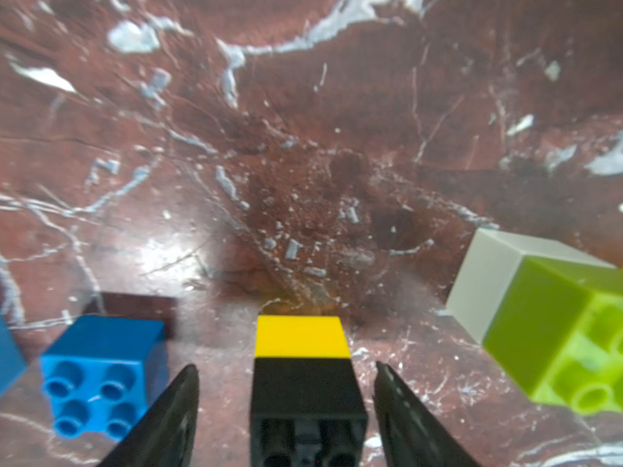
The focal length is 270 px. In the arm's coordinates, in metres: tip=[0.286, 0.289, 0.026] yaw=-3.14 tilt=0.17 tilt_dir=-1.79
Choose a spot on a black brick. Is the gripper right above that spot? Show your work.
Black brick: at (306, 387)
Going straight down, the gripper lands at: (286, 345)
Gap right in the picture ≈ 0.004 m
Gap up in the picture ≈ 0.015 m (measured in the arm's xy plane; from this camera angle, the point appears below the landing spot)
Picture right, in the arm's axes = (cos(yaw), sin(yaw)) = (cos(-3.14), sin(-3.14)) = (-1.000, -0.002)
Picture up, in the arm's axes = (-sin(yaw), cos(yaw)) = (0.002, -1.000)
Move = gap right × picture right + gap up × picture up = 0.004 × (-1.000, -0.002) + 0.015 × (0.002, -1.000) = (-0.004, -0.015) m
Target = tip + move = (0.286, 0.289) + (-0.004, -0.015) = (0.282, 0.274) m
Length of the move = √((-0.004)² + (-0.015)²) = 0.016 m
Lined up (within 0.02 m)? 0.016 < 0.02, so yes
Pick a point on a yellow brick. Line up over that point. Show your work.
Yellow brick: at (300, 335)
Going straight down, the gripper lands at: (286, 345)
Gap right in the picture ≈ 0.004 m
Gap up in the picture ≈ 0.017 m
Picture right, in the arm's axes = (cos(yaw), sin(yaw)) = (cos(-3.14), sin(-3.14)) = (-1.000, -0.002)
Picture up, in the arm's axes = (-sin(yaw), cos(yaw)) = (0.002, -1.000)
Move = gap right × picture right + gap up × picture up = 0.004 × (-1.000, -0.002) + 0.017 × (0.002, -1.000) = (-0.004, -0.017) m
Target = tip + move = (0.286, 0.289) + (-0.004, -0.017) = (0.282, 0.272) m
Length of the move = √((-0.004)² + (-0.017)²) = 0.017 m
Lined up before moving (within 0.02 m)? 0.017 < 0.02, so yes
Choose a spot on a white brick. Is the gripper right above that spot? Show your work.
White brick: at (488, 271)
Going straight down, the gripper lands at: (286, 345)
Gap right in the picture ≈ 0.066 m
Gap up in the picture ≈ 0.037 m
Picture right, in the arm's axes = (cos(yaw), sin(yaw)) = (cos(-3.14), sin(-3.14)) = (-1.000, -0.002)
Picture up, in the arm's axes = (-sin(yaw), cos(yaw)) = (0.002, -1.000)
Move = gap right × picture right + gap up × picture up = 0.066 × (-1.000, -0.002) + 0.037 × (0.002, -1.000) = (-0.066, -0.037) m
Target = tip + move = (0.286, 0.289) + (-0.066, -0.037) = (0.220, 0.252) m
Length of the move = √((-0.066)² + (-0.037)²) = 0.076 m
Lined up (within 0.02 m)? 0.076 ≥ 0.02, so no
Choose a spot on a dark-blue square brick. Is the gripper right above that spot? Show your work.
Dark-blue square brick: at (100, 374)
Going straight down, the gripper lands at: (286, 345)
Gap right in the picture ≈ -0.062 m
Gap up in the picture ≈ 0.006 m (measured in the arm's xy plane; from this camera angle, the point appears below the landing spot)
Picture right, in the arm's axes = (cos(yaw), sin(yaw)) = (cos(-3.14), sin(-3.14)) = (-1.000, -0.002)
Picture up, in the arm's axes = (-sin(yaw), cos(yaw)) = (0.002, -1.000)
Move = gap right × picture right + gap up × picture up = -0.062 × (-1.000, -0.002) + 0.006 × (0.002, -1.000) = (0.062, -0.006) m
Target = tip + move = (0.286, 0.289) + (0.062, -0.006) = (0.348, 0.283) m
Length of the move = √(0.062² + (-0.006)²) = 0.062 m
Lined up (within 0.02 m)? 0.062 ≥ 0.02, so no
